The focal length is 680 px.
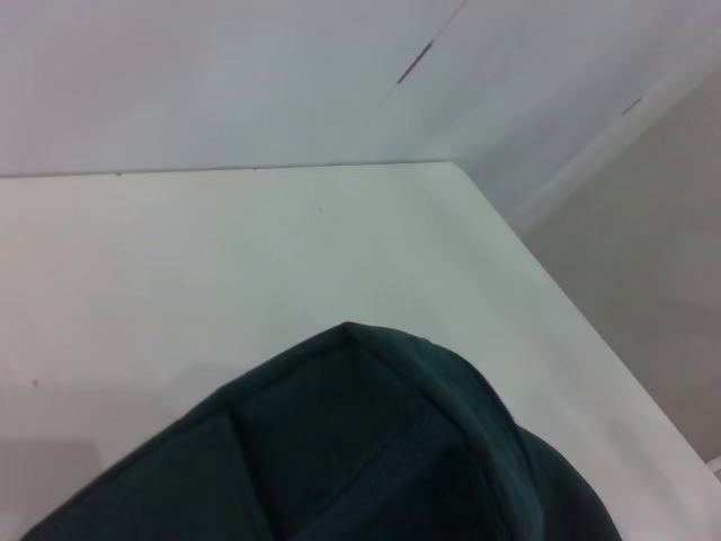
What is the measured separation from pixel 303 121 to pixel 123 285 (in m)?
0.205

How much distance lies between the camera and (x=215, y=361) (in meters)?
0.413

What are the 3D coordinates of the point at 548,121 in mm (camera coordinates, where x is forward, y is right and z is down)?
(916, 258, -203)

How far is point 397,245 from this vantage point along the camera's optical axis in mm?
638

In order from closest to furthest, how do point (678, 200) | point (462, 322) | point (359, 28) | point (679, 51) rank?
point (359, 28) → point (462, 322) → point (679, 51) → point (678, 200)

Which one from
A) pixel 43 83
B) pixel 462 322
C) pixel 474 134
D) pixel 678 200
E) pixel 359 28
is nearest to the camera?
pixel 43 83

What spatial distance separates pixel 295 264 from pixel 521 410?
0.240 metres

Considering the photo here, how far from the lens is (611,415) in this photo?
2.284 feet

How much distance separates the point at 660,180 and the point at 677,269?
0.187 metres

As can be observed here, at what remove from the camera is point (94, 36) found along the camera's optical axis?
336 millimetres

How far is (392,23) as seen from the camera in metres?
0.479

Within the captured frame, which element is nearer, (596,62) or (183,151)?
(183,151)

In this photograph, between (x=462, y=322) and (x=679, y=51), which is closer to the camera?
(x=462, y=322)

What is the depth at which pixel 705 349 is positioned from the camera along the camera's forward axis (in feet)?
4.717

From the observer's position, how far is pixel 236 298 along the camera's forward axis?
0.457m

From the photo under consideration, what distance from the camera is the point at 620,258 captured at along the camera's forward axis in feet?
4.826

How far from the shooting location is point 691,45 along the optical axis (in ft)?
3.287

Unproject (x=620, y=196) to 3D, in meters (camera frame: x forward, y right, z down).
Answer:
(1.440, 0.556, -0.161)

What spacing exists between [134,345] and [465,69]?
39.5 centimetres

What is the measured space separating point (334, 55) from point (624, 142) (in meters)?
1.033

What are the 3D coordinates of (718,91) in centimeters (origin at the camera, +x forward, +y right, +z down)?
(130.5, 68.7, -34.3)

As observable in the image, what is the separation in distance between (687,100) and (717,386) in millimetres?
590

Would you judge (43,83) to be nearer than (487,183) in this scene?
Yes
